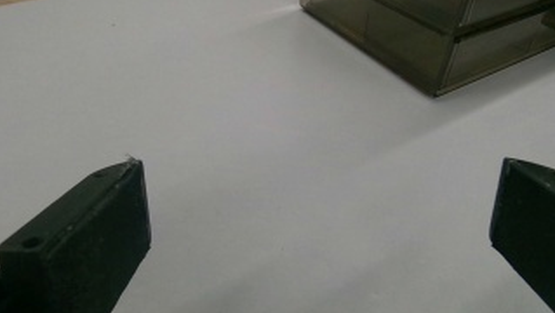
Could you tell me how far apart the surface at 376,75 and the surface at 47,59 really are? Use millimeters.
204 mm
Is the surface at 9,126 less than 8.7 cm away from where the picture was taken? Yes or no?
No
